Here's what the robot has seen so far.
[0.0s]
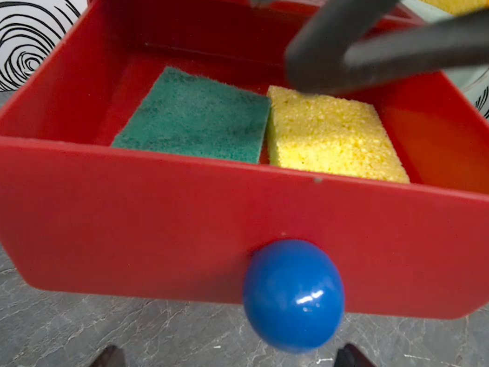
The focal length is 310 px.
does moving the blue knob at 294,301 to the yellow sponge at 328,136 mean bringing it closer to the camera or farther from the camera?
farther
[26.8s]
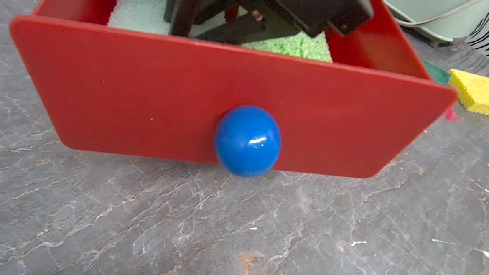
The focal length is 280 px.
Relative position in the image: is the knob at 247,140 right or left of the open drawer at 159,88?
right
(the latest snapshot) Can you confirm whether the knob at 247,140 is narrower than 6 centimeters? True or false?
true
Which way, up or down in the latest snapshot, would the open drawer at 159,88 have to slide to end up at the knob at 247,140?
down
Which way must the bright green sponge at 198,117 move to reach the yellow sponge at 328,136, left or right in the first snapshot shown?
right
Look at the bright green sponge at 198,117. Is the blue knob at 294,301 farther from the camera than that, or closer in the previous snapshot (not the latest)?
closer
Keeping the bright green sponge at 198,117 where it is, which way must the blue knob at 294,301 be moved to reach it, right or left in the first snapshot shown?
left
